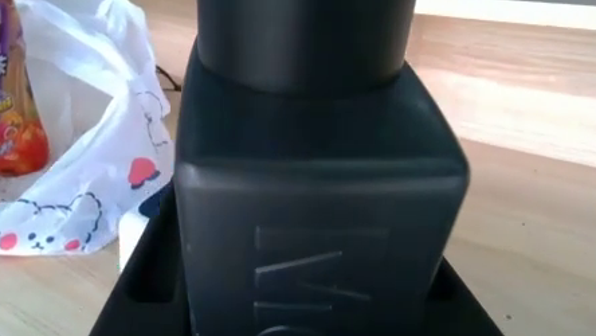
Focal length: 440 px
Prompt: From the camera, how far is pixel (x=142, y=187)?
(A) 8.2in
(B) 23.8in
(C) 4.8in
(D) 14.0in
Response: D

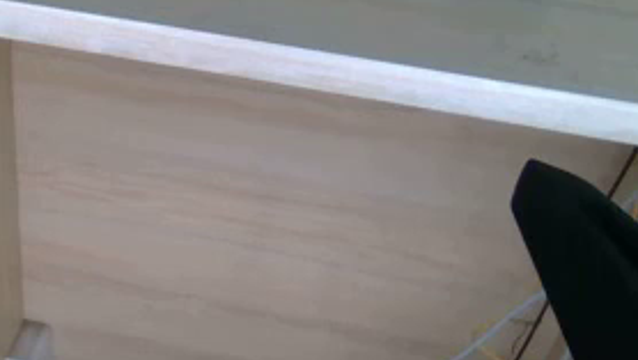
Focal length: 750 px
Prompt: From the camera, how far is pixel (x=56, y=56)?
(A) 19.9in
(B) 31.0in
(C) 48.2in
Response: B

